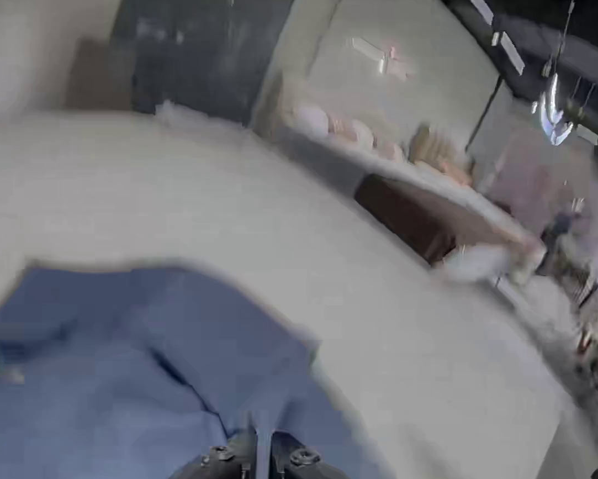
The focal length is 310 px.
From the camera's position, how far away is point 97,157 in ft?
1.91

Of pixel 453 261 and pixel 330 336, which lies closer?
pixel 330 336

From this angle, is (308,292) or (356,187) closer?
(308,292)

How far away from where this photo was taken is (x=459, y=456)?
257 mm

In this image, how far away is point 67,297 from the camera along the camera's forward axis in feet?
0.75

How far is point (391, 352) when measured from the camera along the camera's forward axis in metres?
0.37

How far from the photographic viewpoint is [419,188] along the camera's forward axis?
6.614 feet

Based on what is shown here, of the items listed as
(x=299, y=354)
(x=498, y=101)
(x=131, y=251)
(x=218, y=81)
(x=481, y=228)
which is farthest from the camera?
(x=498, y=101)

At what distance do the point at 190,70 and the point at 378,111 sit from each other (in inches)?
86.33

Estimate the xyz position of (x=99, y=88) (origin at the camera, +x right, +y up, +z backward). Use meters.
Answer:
(-1.050, 0.893, -1.400)

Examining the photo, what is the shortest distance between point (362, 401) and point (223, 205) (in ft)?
1.36

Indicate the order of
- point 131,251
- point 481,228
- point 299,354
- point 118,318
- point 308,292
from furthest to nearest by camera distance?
point 481,228 → point 308,292 → point 131,251 → point 299,354 → point 118,318

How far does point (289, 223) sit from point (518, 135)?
7053mm

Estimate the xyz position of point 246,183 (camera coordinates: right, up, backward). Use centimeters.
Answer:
(-11.8, 13.2, -71.7)

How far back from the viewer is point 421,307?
51.7 cm

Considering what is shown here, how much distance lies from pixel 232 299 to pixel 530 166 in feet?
24.01

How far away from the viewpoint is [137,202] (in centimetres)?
46.4

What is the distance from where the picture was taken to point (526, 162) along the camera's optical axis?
5480mm

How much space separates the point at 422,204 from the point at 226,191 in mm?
1315

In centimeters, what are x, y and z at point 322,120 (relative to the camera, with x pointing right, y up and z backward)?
(22.3, 108.0, -275.0)

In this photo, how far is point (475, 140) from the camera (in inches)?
199.63

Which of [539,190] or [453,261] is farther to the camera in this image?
[539,190]

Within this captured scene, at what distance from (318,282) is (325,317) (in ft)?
0.26
